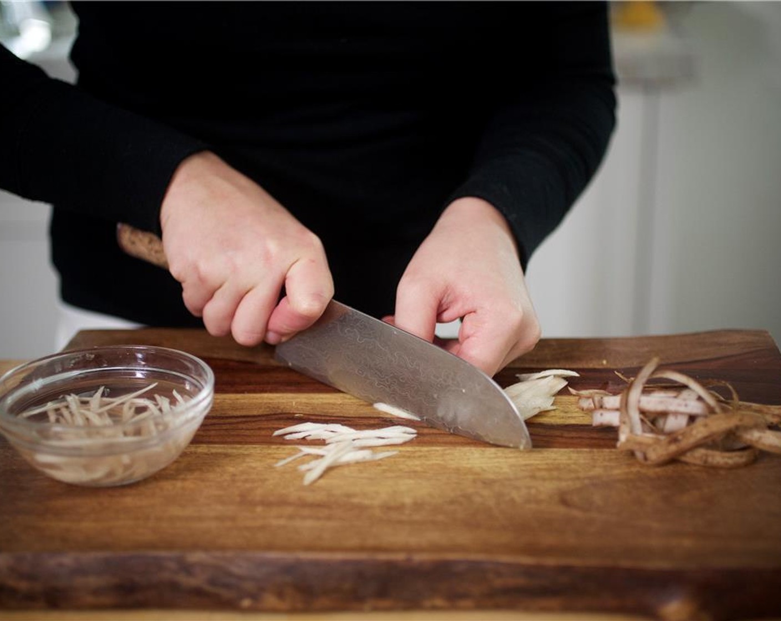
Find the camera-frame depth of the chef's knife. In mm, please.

The depth is 760 millimetres.

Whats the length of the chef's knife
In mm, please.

I'd say 280 millimetres.

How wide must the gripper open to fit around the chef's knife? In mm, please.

48 millimetres, roughly.

